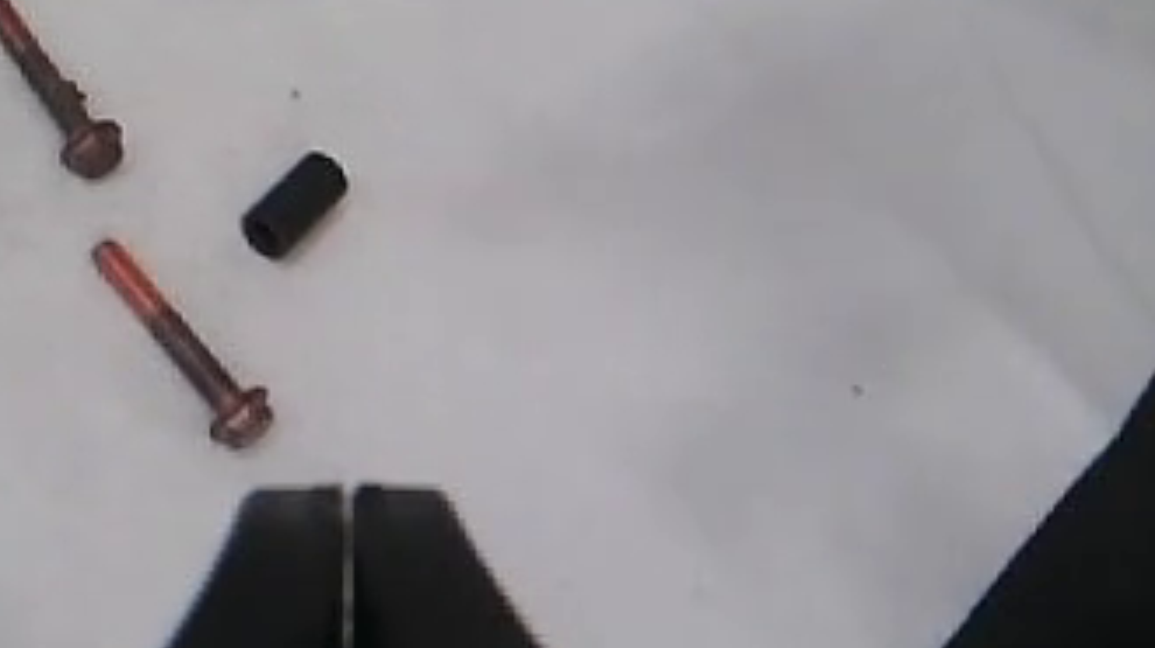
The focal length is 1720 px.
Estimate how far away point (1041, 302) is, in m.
0.595
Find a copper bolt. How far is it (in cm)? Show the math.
Location: (243, 408)
Opposite edges: (128, 253), (257, 441)
Apparent size = √((257 − 128)² + (441 − 253)²) = 228 px
Actual size ≈ 6.8 cm
Depth = focal length × actual size ÷ apparent size = 1720 × 6.8 ÷ 228 = 51.3 cm
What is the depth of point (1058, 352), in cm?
58.4
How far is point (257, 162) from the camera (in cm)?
53.1
